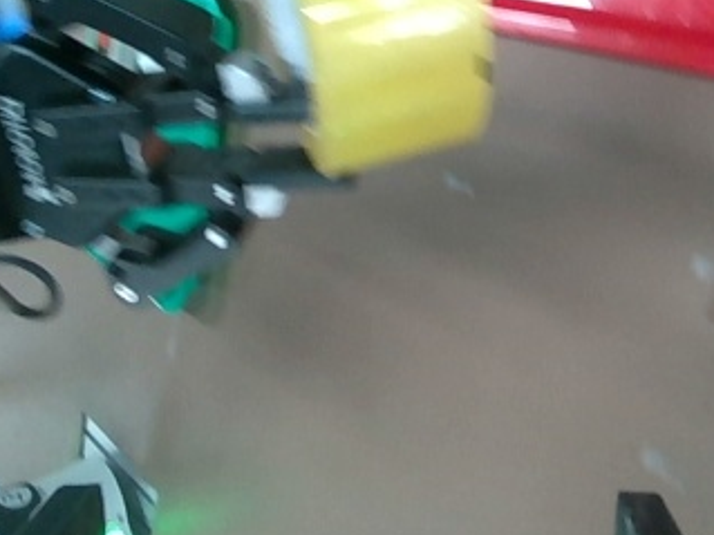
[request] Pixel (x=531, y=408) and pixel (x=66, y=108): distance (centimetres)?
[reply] About 41.7 centimetres.
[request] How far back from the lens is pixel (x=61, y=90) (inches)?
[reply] About 11.8 inches from the camera.
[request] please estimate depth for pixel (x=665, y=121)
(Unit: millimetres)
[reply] Approximately 513 millimetres.
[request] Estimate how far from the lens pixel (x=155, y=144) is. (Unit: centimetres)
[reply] Roughly 29.9 centimetres.
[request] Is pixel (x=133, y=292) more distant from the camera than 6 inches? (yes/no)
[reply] Yes
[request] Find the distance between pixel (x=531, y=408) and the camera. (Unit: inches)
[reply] I'd say 24.3 inches.
